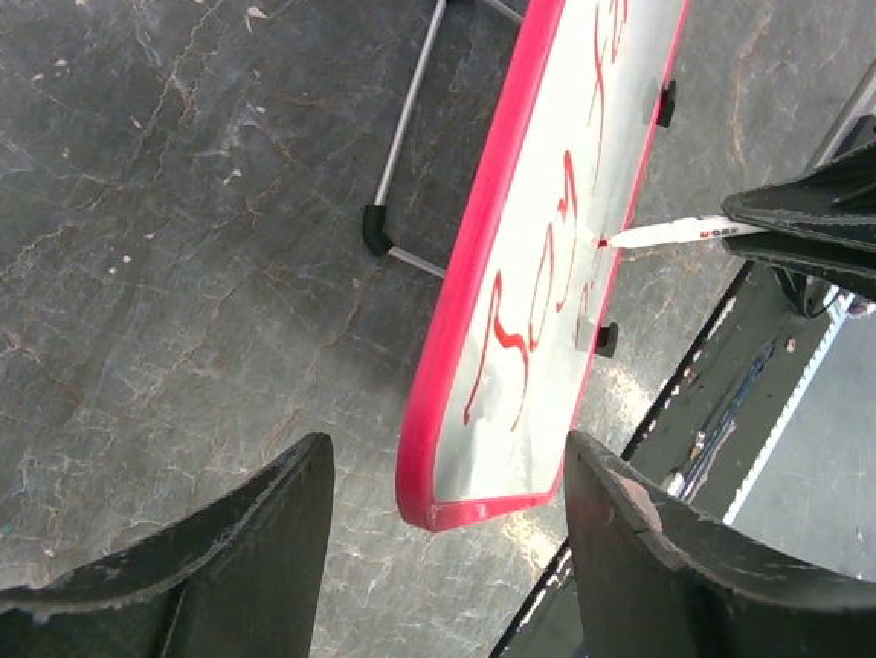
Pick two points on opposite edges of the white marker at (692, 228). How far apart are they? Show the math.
Physical span ~ 5.4 cm
Edges: (609, 239), (742, 223)
Span in the image = sqrt((742 - 609)**2 + (239 - 223)**2) = 134 px
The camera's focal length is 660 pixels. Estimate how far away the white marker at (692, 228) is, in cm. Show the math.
Distance = focal length * physical span / span in the image = 660 * 5.4 / 134 = 26.6 cm
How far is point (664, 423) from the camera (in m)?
0.461
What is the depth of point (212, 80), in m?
0.284
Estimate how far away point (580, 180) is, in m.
0.202
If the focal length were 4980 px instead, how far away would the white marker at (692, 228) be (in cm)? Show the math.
Distance = focal length * physical span / span in the image = 4980 * 5.4 / 134 = 200.7 cm
